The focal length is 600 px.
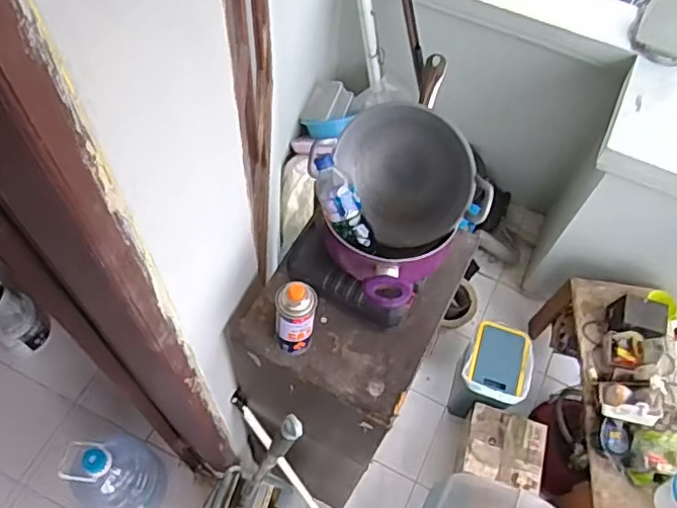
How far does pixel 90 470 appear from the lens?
5.187ft

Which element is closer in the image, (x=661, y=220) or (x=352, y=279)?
(x=352, y=279)

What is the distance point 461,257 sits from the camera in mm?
1241

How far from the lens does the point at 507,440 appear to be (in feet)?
6.202

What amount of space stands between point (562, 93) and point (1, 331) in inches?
89.46

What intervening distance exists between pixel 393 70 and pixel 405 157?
1431 mm

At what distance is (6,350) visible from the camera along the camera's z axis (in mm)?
2034

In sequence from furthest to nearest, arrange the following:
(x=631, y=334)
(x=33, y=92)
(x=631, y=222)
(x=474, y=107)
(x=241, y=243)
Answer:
(x=474, y=107) → (x=631, y=222) → (x=631, y=334) → (x=241, y=243) → (x=33, y=92)

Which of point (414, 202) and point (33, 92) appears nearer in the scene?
point (33, 92)

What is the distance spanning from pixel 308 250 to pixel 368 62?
4.850 ft

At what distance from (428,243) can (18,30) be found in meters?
0.785

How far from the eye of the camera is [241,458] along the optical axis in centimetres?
172.9

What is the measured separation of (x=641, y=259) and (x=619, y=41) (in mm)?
762

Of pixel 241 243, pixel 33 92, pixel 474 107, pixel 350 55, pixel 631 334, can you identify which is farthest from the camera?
pixel 474 107

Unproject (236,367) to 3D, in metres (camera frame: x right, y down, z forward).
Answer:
(-0.235, 0.261, 1.365)

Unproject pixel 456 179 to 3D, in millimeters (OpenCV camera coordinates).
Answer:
(205, -129, 1035)

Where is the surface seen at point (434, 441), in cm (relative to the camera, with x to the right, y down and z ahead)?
(34.2, 66.9, 212.8)

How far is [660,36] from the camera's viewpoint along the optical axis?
197.0 centimetres

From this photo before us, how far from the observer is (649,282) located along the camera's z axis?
215.7 centimetres

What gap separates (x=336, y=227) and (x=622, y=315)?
1.321m

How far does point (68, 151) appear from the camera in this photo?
507 millimetres

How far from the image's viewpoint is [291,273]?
3.688 ft
